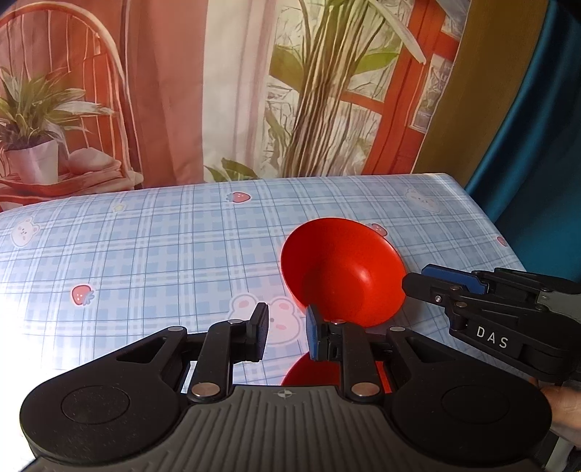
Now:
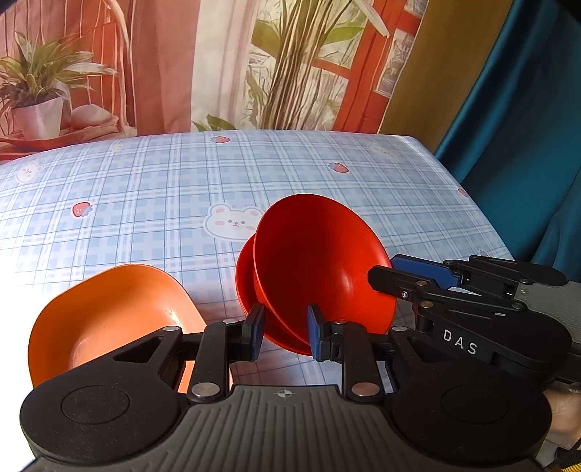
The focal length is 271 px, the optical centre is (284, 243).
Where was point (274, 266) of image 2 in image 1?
hidden
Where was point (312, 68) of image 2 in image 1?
[341, 102]
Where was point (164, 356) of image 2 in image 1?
on the gripper
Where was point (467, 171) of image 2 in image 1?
[501, 209]
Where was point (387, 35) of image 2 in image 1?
[423, 62]
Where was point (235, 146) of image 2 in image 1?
[257, 206]
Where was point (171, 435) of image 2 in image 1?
on the gripper
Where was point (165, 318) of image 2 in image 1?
hidden
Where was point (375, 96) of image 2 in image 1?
[410, 132]
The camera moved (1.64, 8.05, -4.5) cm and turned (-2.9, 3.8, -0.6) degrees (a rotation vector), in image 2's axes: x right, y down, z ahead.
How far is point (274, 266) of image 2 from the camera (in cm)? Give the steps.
Same point in image 1: hidden, so can't triangulate
Depth by eye ≈ 18.4 cm
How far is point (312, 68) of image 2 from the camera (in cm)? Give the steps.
Same point in image 1: (341, 102)
Lens distortion: too large to triangulate
Depth by eye ≈ 41.8 cm
